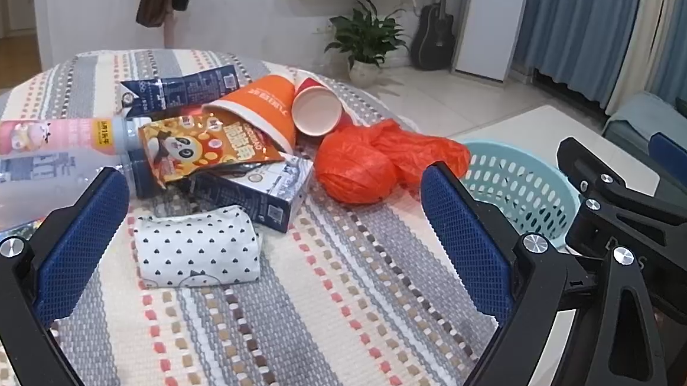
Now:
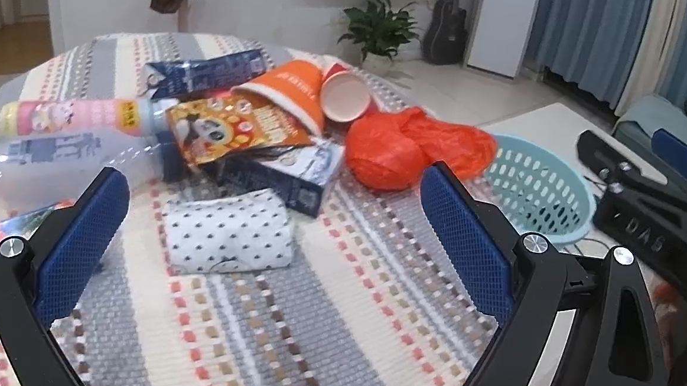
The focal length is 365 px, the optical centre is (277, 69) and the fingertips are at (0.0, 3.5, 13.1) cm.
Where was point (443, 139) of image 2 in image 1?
[415, 152]
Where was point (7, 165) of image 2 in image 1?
out of view
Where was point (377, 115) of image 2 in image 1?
[349, 129]
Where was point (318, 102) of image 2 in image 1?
[290, 118]
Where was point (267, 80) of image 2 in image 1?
[238, 97]
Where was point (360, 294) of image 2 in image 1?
[328, 308]
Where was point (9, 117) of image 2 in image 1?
out of view
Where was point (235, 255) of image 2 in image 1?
[203, 270]
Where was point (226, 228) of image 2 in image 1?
[194, 243]
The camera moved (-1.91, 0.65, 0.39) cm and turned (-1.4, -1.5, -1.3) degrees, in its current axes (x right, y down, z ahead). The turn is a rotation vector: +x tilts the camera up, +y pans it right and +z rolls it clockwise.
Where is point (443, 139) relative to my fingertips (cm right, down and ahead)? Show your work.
Same point in image 1: (415, 152)
Lens distortion: too large to triangulate
Depth ≈ 30.3 cm
Right of the camera ≈ 15.2 cm
Down from the camera ≈ 6.4 cm
Offset = (right, down, depth) - fingertips = (15.2, 6.4, 30.3) - (0.0, 3.5, 13.1) = (15.2, 2.9, 17.2) cm
Between the fingers? no
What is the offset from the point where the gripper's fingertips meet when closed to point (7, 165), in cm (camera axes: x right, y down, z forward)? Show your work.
Same point in image 1: out of view, so can't triangulate
Depth ≈ 20.2 cm
Right of the camera ≈ -19.4 cm
Down from the camera ≈ 7.0 cm
Offset = (right, down, depth) - fingertips = (-19.4, 7.0, 20.2) - (0.0, 3.5, 13.1) = (-19.4, 3.5, 7.1) cm
Between the fingers? no
